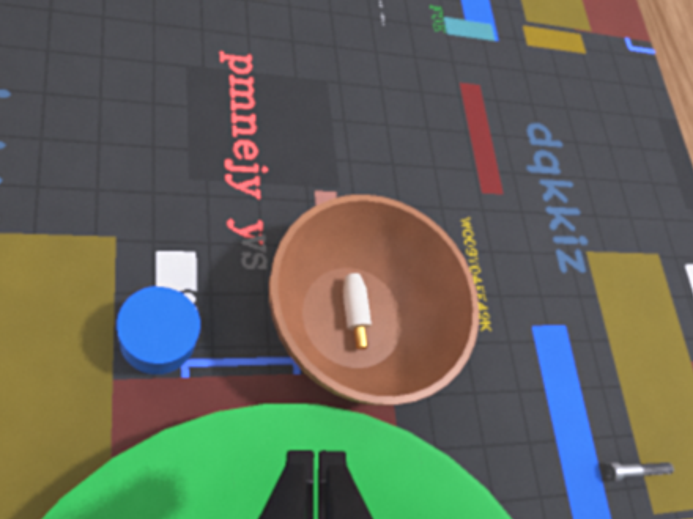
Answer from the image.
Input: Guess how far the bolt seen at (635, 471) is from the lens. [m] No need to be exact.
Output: 0.30 m
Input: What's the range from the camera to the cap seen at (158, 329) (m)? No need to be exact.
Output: 0.23 m
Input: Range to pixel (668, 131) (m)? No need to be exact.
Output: 0.42 m
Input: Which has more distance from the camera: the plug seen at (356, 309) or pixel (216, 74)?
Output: Pixel (216, 74)
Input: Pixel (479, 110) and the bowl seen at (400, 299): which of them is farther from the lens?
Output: Pixel (479, 110)
